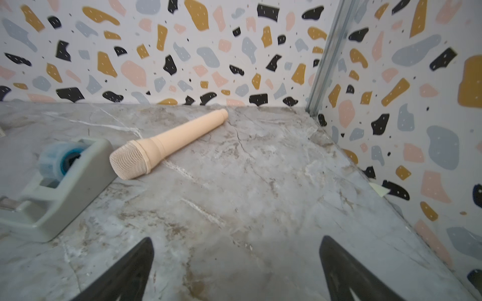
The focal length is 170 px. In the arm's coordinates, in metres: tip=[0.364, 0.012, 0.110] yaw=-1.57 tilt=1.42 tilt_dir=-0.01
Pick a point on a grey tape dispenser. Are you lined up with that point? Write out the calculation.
Grey tape dispenser: pixel (52, 187)
Going straight down, the gripper lands: below the image
Gap right in the image ≈ -0.202 m
Gap up in the image ≈ 0.084 m
Image right, in the arm's axes = (cos(yaw), sin(yaw)) = (cos(-1.57), sin(-1.57)) = (0.001, -1.000)
Image up, in the arm's axes = (-sin(yaw), cos(yaw)) = (1.000, 0.001)
Move = gap right × image right + gap up × image up = -0.202 × (0.001, -1.000) + 0.084 × (1.000, 0.001) = (0.084, 0.202) m
Target = tip + move = (0.364, 0.012) + (0.084, 0.202) = (0.448, 0.214) m
Length of the move = √(0.084² + 0.202²) = 0.219 m
Lined up (within 0.02 m)? 0.219 ≥ 0.02, so no
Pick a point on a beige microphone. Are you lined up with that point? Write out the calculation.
Beige microphone: pixel (167, 145)
Going straight down, the gripper lands: below the image
Gap right in the image ≈ -0.103 m
Gap up in the image ≈ 0.171 m
Image right, in the arm's axes = (cos(yaw), sin(yaw)) = (cos(-1.57), sin(-1.57)) = (0.001, -1.000)
Image up, in the arm's axes = (-sin(yaw), cos(yaw)) = (1.000, 0.001)
Move = gap right × image right + gap up × image up = -0.103 × (0.001, -1.000) + 0.171 × (1.000, 0.001) = (0.171, 0.103) m
Target = tip + move = (0.364, 0.012) + (0.171, 0.103) = (0.535, 0.115) m
Length of the move = √(0.171² + 0.103²) = 0.200 m
Lined up (within 0.02 m)? 0.200 ≥ 0.02, so no
